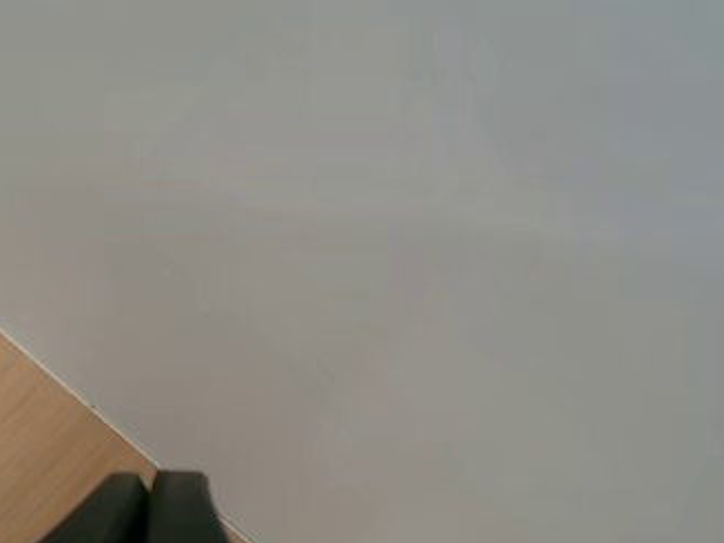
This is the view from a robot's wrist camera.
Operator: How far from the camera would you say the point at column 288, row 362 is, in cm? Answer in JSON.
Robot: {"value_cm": 34.7}
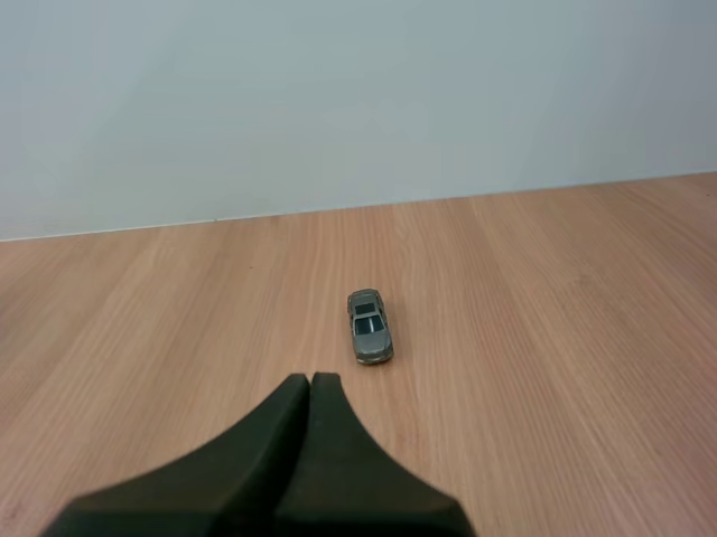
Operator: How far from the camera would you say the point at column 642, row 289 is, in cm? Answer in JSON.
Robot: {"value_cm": 32.2}
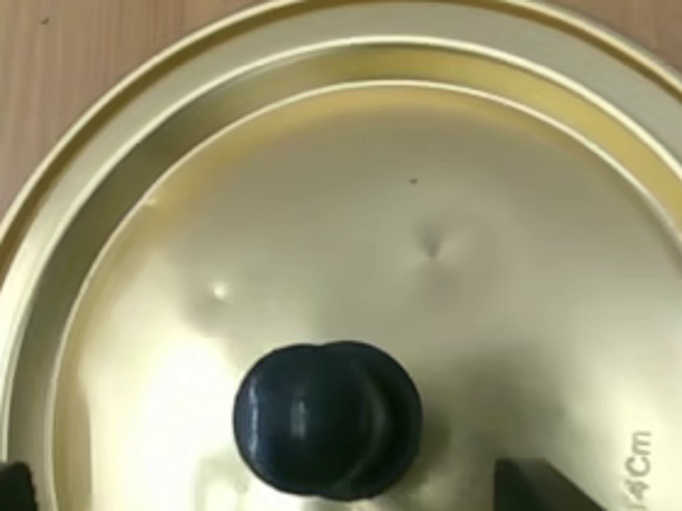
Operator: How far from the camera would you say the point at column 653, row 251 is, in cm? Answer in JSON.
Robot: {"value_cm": 15.6}
